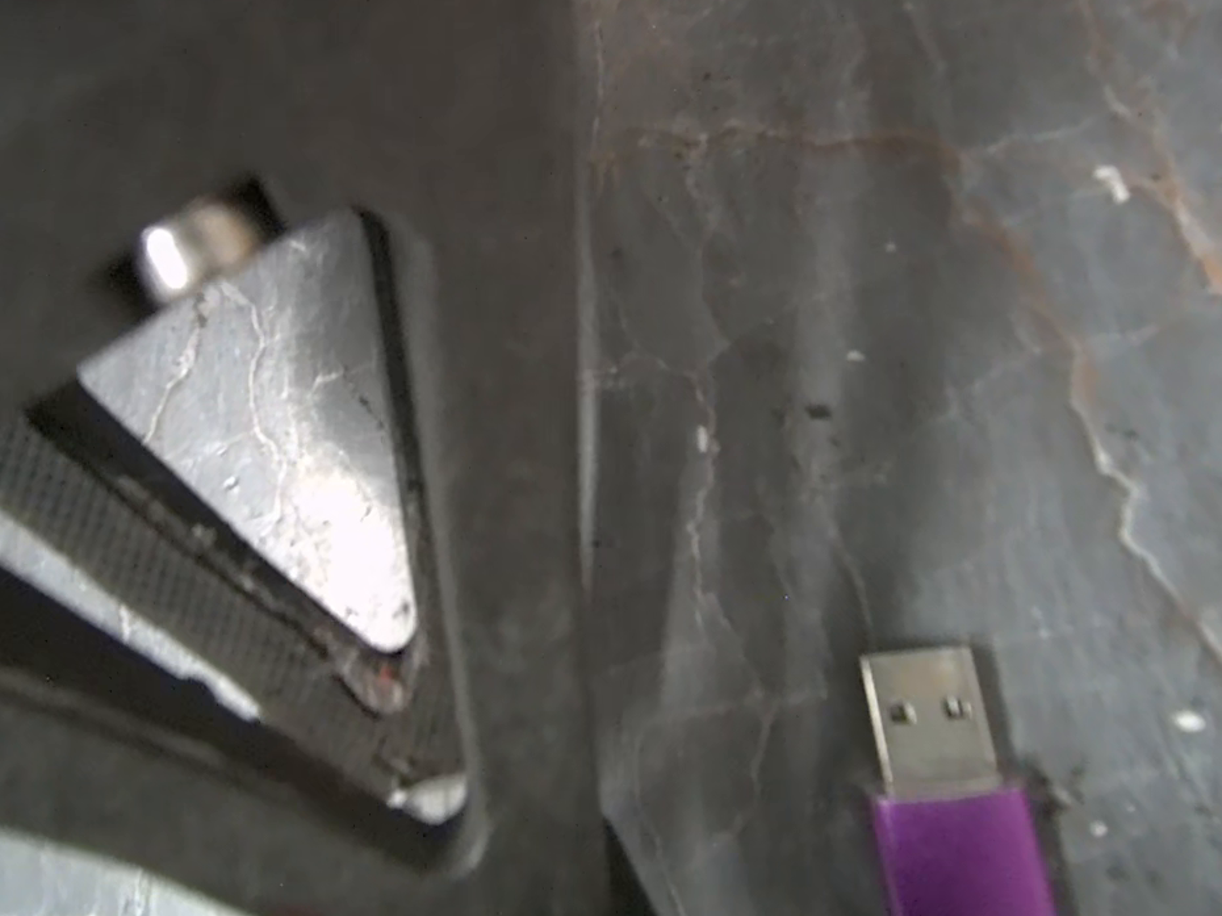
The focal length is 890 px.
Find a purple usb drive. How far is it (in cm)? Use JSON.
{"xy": [973, 903], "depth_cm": 9.7}
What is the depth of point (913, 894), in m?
0.098
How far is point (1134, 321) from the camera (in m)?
0.108
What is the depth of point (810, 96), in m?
0.124
